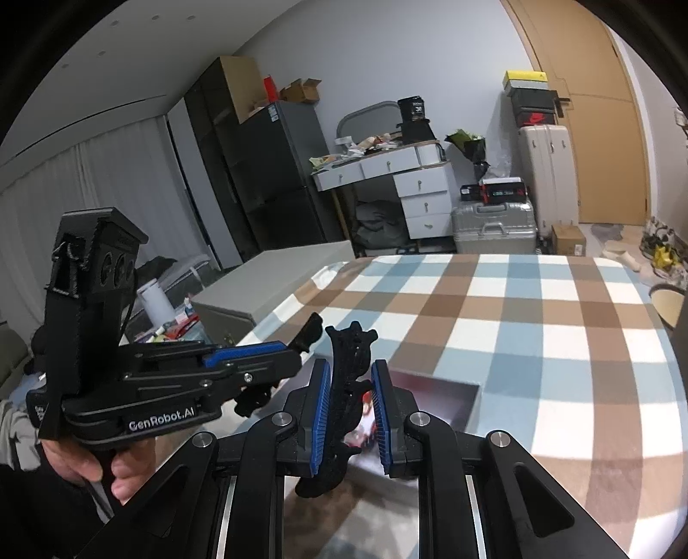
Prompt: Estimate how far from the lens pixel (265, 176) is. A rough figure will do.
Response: approximately 1.99 m

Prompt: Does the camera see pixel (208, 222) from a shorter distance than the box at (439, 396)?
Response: no

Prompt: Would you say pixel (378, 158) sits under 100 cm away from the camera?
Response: no

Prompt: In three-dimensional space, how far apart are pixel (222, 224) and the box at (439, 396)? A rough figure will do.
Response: approximately 3.05 m

